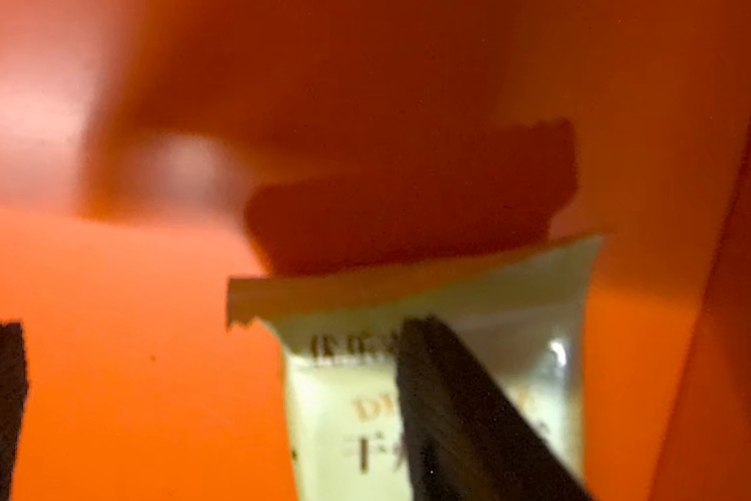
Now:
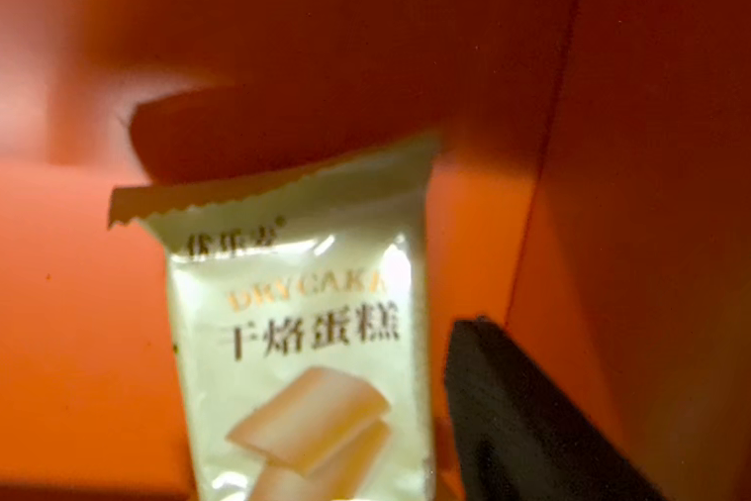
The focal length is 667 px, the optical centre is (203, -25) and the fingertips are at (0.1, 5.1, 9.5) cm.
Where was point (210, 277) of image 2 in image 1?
[335, 382]
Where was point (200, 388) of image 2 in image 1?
[320, 500]
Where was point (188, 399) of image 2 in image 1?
out of view
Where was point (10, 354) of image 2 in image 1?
[108, 436]
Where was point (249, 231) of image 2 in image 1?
[379, 335]
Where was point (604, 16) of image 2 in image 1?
out of view
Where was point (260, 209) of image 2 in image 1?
[391, 312]
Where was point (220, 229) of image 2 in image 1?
[346, 331]
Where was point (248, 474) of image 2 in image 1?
out of view
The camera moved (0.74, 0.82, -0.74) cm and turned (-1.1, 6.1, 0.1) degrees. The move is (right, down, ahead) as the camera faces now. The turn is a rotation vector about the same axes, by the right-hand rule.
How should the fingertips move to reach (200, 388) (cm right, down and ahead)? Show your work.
Match in image 1: (320, 500)
Lens distortion: small
Corrected for the turn = (320, 500) rotated by (1.1, -6.1, -0.1) degrees = (248, 473)
Parallax in y = 473 - 388 = 85 px
Pixels from centre = 473 - (-25) = 498 px
Depth = (focal length * move down - pixels from centre * move ahead) / parallax = (667 * 0.82 - 498 * (-0.74)) / 85 = (546.94 - (-368.52)) / 85 = 915.46 / 85 = 10.8 cm
Right of the camera: about -0.1 cm
Down from the camera: about 6.2 cm
From the fingertips = (right, down, depth) - fingertips = (-0.1, 6.2, 10.8) - (0.1, 5.1, 9.5) = (-0.2, 1.1, 1.3) cm
Is that point where the fingertips would close? maybe
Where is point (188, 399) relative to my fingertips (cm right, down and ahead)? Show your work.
Match in image 1: out of view, so can't triangulate
Depth by eye: about 11.6 cm
Right of the camera: about -0.3 cm
Down from the camera: about 6.9 cm
From the fingertips = (right, down, depth) - fingertips = (-0.3, 6.9, 11.6) - (0.1, 5.1, 9.5) = (-0.4, 1.8, 2.1) cm
Is that point where the fingertips would close? no
